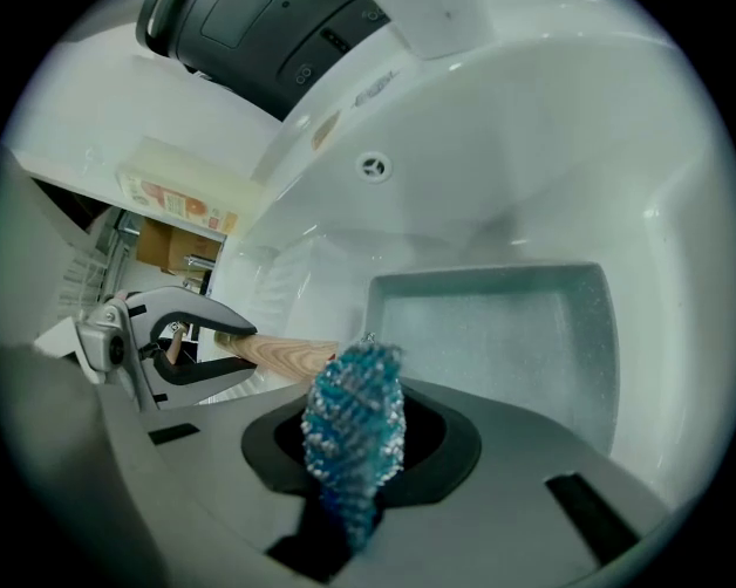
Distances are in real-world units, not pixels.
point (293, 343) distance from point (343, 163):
6.0 in
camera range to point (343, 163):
4.7 in
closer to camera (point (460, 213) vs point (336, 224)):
Point (460, 213)
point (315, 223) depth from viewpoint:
7.5 in
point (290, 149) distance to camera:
6.9 in
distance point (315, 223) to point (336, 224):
1.0 in
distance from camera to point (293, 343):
5.5 in
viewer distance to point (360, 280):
8.1 in
